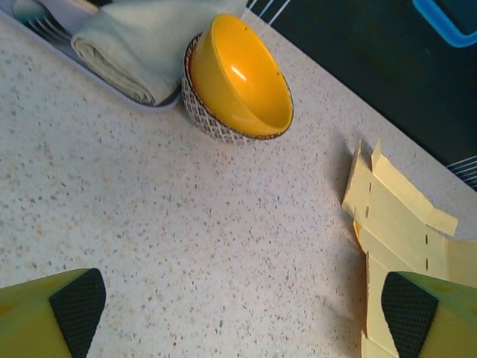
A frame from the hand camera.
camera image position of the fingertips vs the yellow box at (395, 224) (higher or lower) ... lower
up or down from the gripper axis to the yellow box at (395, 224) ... down
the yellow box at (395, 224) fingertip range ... 41.6 centimeters
